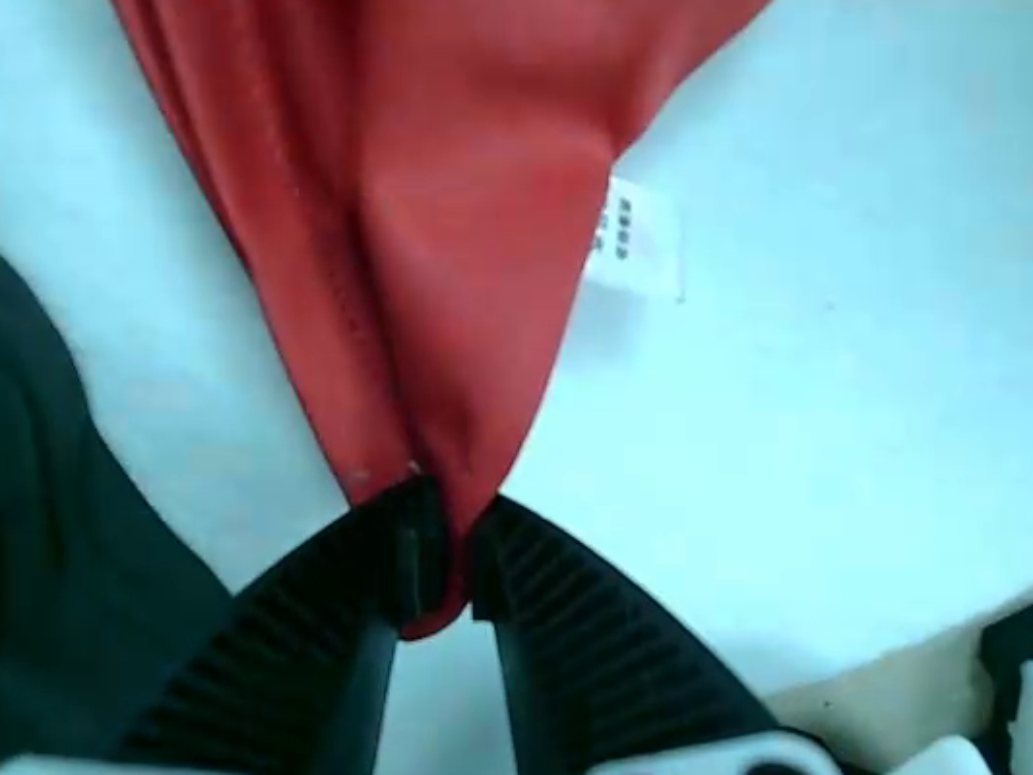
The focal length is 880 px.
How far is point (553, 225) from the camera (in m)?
0.124
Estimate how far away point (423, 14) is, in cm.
11.3
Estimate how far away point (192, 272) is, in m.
0.133
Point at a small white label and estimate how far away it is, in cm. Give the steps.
Position in the image: (626, 237)
Opposite edges: (630, 292), (654, 198)
Span in pixels = sqrt((654 - 630)^2 + (292 - 198)^2) = 97 px
True span ≈ 1.4 cm
Distance from the camera = focal length * true span / span in pixels = 880 * 1.4 / 97 = 12.7 cm
